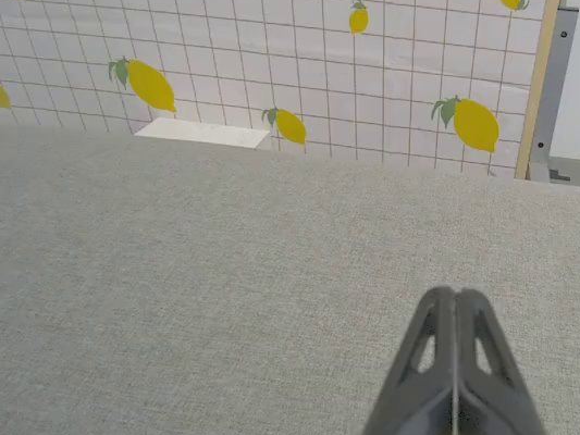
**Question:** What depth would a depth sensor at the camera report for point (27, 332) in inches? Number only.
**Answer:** 12.2

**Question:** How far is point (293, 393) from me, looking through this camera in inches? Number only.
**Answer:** 10.2

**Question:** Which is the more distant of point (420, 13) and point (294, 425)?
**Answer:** point (420, 13)

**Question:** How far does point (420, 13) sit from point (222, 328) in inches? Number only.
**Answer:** 27.5

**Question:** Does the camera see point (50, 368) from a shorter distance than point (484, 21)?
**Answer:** yes

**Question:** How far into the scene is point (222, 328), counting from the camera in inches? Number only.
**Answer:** 11.7

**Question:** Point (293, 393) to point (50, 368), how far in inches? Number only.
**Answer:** 4.6

